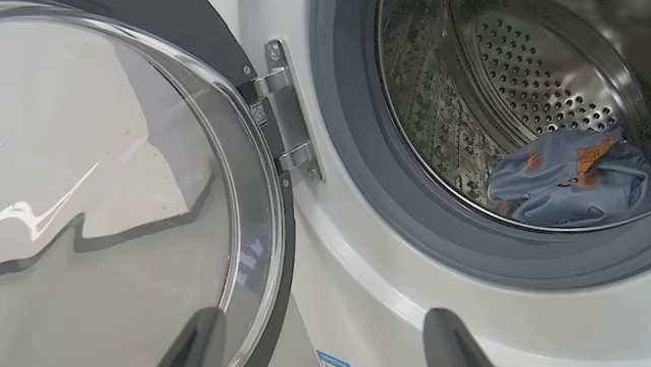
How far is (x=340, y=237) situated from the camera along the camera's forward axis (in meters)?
0.497

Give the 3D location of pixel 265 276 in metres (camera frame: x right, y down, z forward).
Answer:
(-0.051, 0.082, 0.427)

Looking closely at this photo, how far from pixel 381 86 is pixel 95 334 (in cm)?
31.3

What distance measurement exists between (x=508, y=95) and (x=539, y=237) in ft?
0.887

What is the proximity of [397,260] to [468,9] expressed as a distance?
1.036 feet

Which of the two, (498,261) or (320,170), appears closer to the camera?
(498,261)

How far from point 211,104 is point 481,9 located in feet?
1.160

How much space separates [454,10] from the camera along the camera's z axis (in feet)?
1.960

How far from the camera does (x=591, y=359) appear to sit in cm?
35.1

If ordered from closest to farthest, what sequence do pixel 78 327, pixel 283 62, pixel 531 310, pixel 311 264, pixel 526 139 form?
pixel 78 327 < pixel 531 310 < pixel 283 62 < pixel 311 264 < pixel 526 139

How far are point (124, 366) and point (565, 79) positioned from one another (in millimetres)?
547

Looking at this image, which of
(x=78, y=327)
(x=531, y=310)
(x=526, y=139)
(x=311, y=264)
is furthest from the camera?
(x=526, y=139)

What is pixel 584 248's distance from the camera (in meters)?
0.340

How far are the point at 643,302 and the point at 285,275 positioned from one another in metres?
0.270

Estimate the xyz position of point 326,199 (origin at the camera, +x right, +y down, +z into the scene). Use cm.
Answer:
(0.2, 1.7, 49.1)

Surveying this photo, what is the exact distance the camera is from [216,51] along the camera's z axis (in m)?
0.408

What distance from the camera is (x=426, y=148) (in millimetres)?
502

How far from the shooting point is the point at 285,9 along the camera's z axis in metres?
0.427

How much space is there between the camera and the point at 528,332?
385mm

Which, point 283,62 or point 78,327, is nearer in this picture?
point 78,327

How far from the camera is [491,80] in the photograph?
62.3 centimetres

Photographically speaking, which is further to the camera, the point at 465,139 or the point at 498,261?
the point at 465,139

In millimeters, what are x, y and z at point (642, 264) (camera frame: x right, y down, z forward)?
(197, 50, 305)
